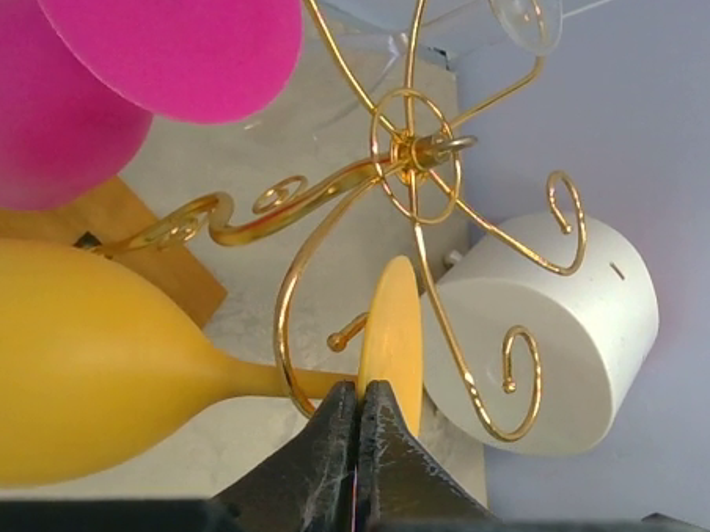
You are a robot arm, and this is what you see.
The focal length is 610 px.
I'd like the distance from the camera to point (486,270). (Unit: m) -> 0.616 metres
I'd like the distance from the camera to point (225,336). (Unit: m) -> 0.555 metres
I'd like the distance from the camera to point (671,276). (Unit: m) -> 0.707 metres
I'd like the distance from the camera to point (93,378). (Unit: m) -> 0.134 metres
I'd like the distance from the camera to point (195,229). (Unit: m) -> 0.363 metres
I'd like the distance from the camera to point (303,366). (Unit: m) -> 0.619 metres
